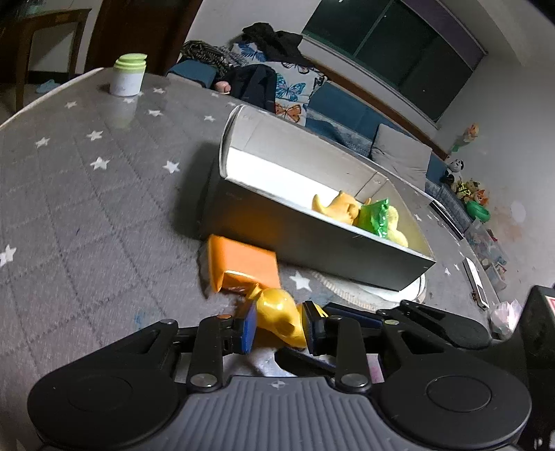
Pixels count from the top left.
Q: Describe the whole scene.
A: A black gripper reaches over a grey, star-patterned tablecloth, with a yellow-orange object between its fingers and an orange packet just beyond. Behind these is an open box holding yellow-orange items and something green, and a small jar with a green lid stands further back on the left. In the background there is a blue seat with cushions and clothes on it, below a dark window or screen.
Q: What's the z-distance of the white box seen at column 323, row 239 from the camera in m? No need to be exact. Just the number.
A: 0.23
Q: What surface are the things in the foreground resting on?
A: They are on a table covered with a grey cloth patterned with white stars.
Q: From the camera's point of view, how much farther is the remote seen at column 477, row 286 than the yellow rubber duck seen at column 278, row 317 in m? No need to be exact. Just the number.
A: 0.31
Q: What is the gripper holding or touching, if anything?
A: A yellow-orange object that looks like a rubber duck is between the gripper's black fingers.
